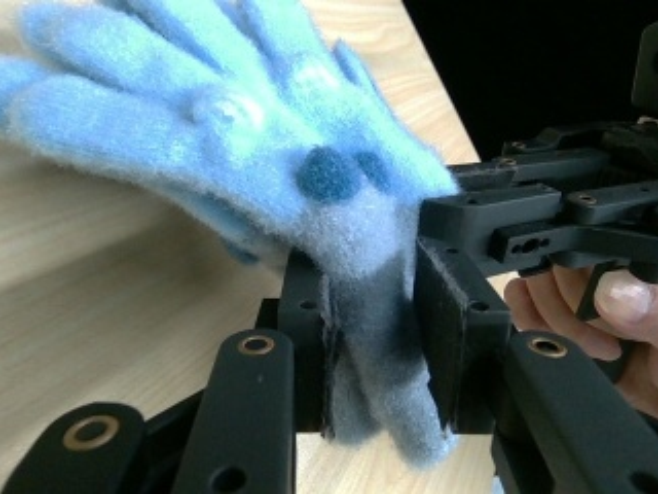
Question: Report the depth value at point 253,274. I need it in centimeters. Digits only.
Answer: 16.0

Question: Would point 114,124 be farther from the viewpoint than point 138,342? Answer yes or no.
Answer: no

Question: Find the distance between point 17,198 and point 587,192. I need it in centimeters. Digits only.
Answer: 15.3

